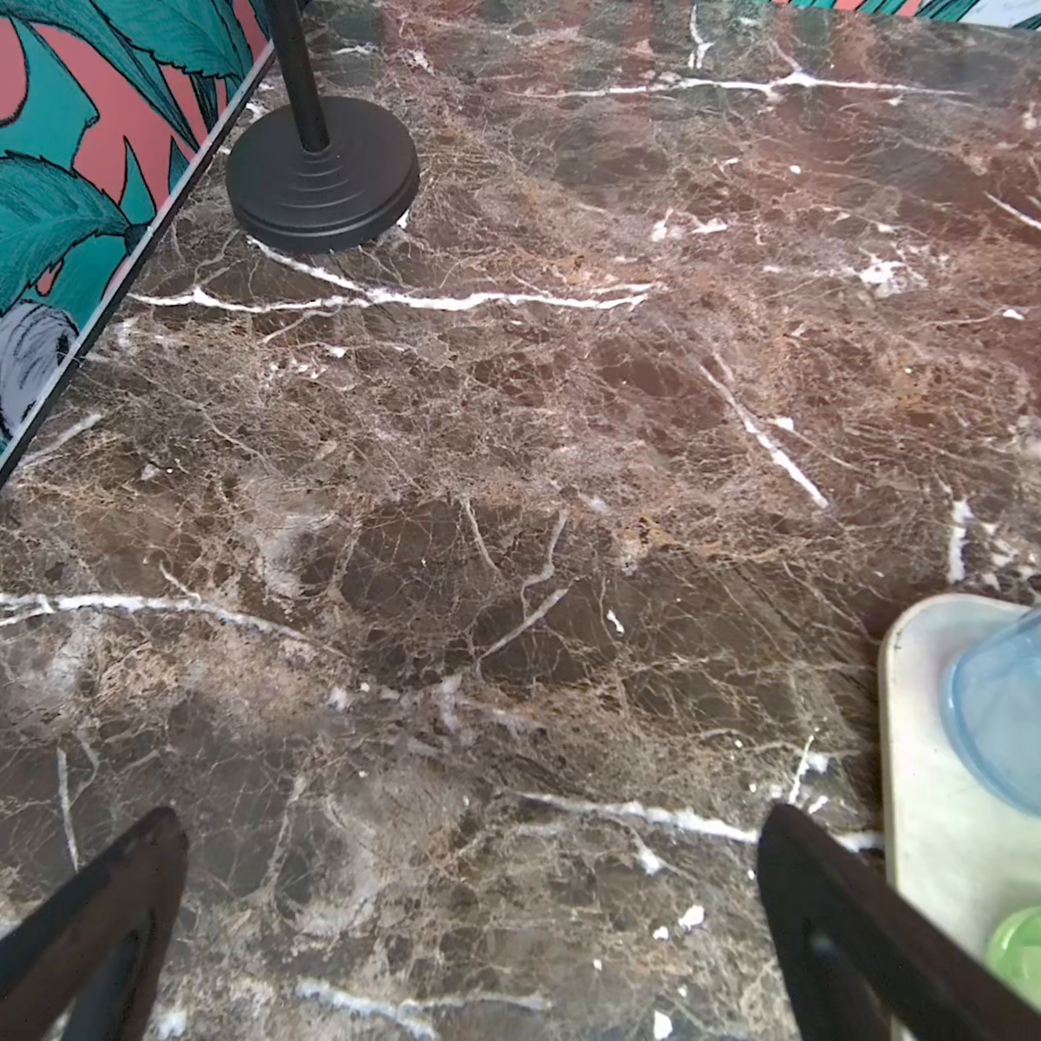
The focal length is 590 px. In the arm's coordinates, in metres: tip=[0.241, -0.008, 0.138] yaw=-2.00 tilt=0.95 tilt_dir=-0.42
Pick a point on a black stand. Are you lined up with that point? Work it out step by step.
Black stand: pixel (323, 164)
Spot straight below the gripper: (464, 836)
Gap right in the picture ≈ -0.079 m
Gap up in the picture ≈ 0.318 m
Picture right, in the arm's axes = (cos(yaw), sin(yaw)) = (cos(-2.00), sin(-2.00)) = (-0.416, -0.909)
Picture up, in the arm's axes = (-sin(yaw), cos(yaw)) = (0.909, -0.416)
Move = gap right · picture right + gap up · picture up = -0.079 · (-0.416, -0.909) + 0.318 · (0.909, -0.416) = (0.322, -0.060) m
Goal = tip + move = (0.241, -0.008) + (0.322, -0.060) = (0.563, -0.068) m
Distance to move = √(0.322² + (-0.060)²) = 0.328 m
Lined up (within 0.02 m)? 0.328 ≥ 0.02, so no
